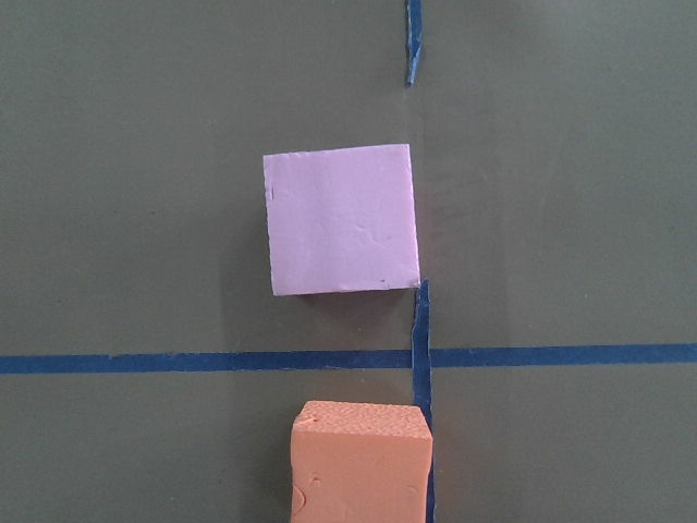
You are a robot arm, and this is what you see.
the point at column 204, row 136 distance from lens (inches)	11.6
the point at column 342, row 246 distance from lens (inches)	9.1
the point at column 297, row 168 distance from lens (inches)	9.1
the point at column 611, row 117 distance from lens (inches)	11.2
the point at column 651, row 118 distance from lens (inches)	11.2
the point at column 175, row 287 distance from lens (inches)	11.4
